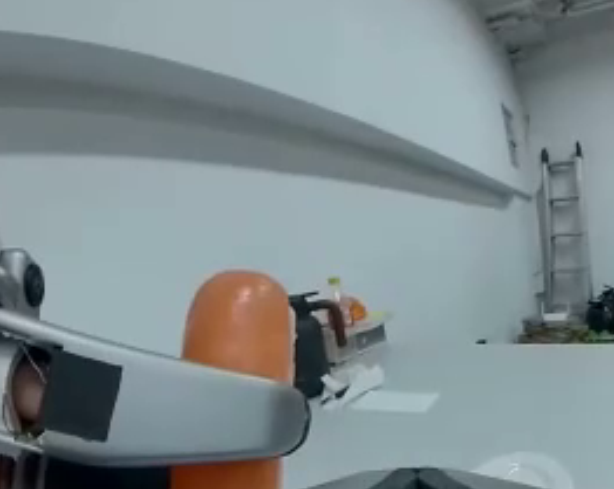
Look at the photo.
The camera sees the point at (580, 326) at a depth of 1.94 m.
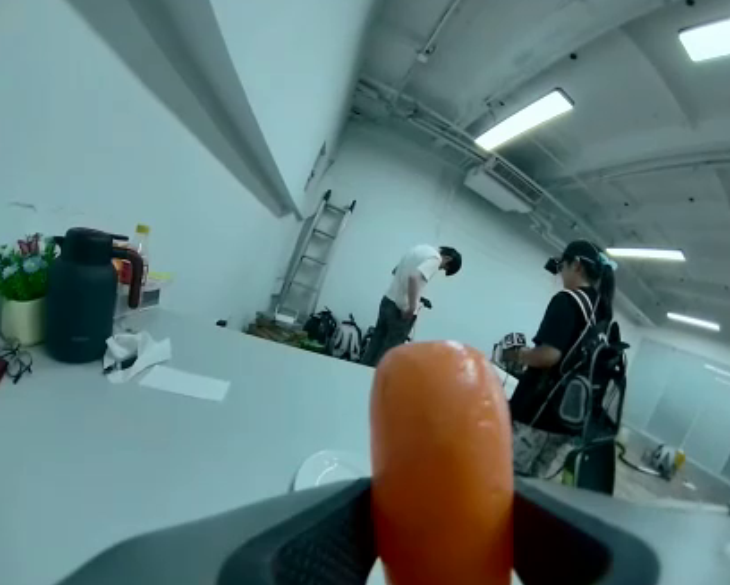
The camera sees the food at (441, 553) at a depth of 0.05 m.
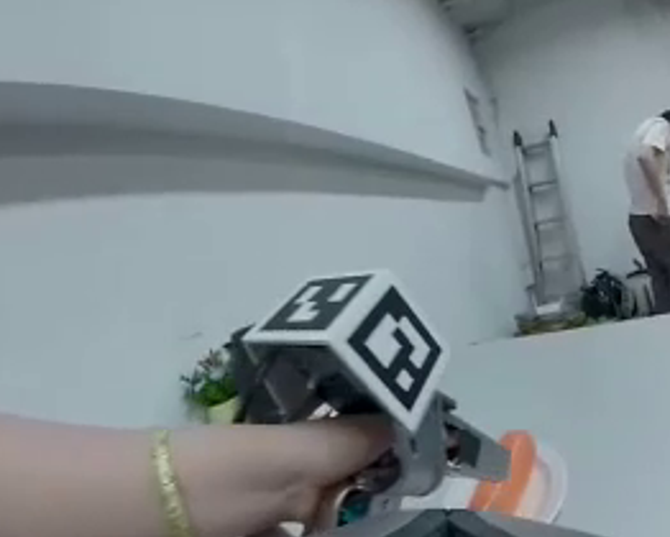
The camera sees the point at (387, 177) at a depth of 1.76 m.
